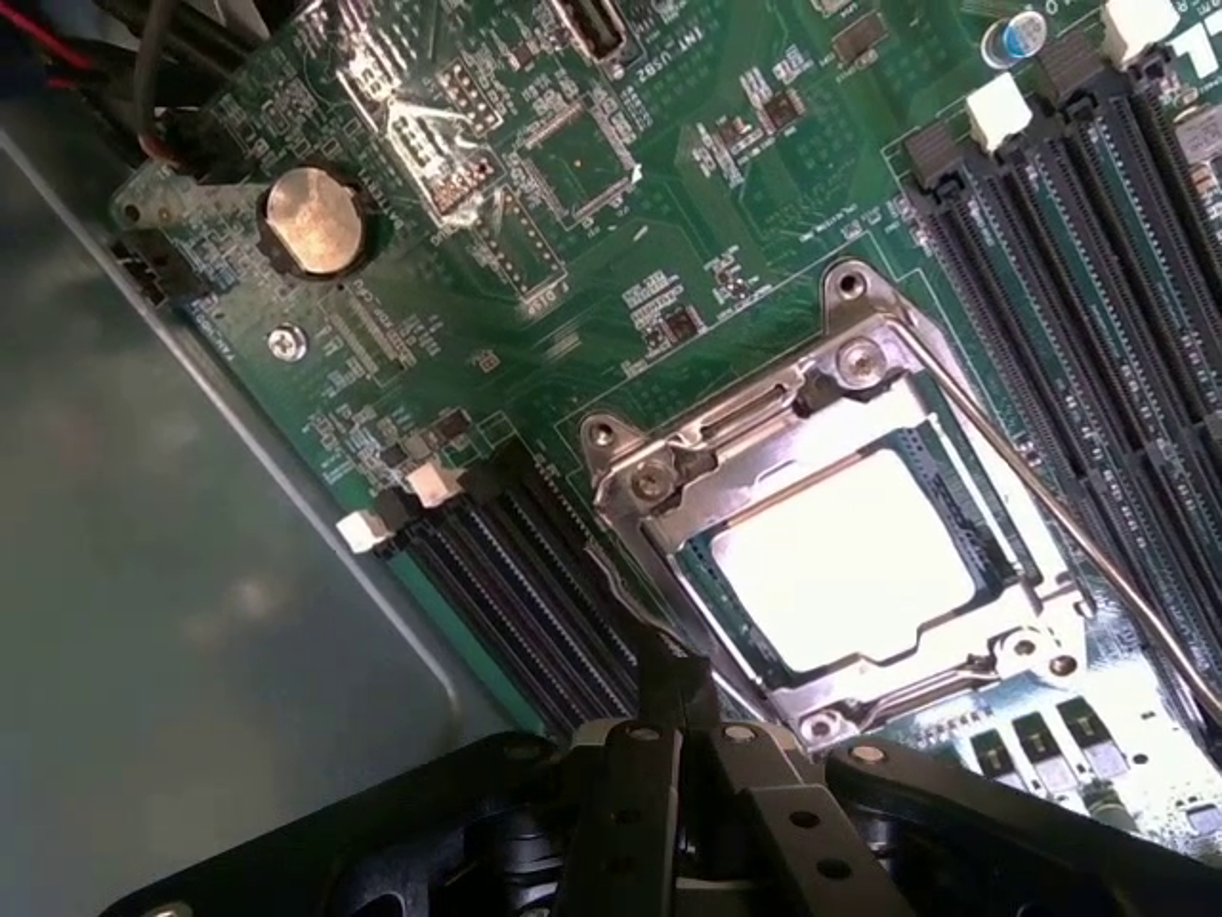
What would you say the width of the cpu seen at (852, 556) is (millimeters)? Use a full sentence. From the image, the width of the cpu seen at (852, 556) is estimated at 42 mm.
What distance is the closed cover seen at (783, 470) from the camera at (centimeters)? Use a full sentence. The depth of the closed cover seen at (783, 470) is 14.5 cm.
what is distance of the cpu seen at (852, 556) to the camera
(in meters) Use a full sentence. Measured from the camera, the cpu seen at (852, 556) is 0.149 m away.
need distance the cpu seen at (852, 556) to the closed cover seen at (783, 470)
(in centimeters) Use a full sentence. The segment joining the cpu seen at (852, 556) and the closed cover seen at (783, 470) has a length of 2.3 cm.
